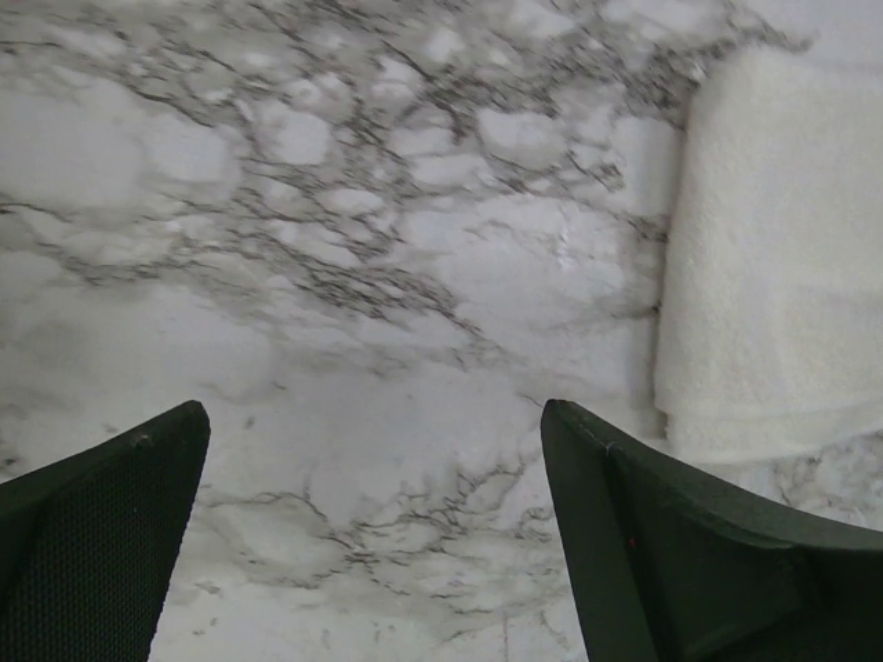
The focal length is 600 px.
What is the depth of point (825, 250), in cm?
25.0
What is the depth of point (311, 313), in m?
0.246
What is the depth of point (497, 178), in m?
0.249
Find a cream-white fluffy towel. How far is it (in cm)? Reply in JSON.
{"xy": [821, 330], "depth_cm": 25.3}
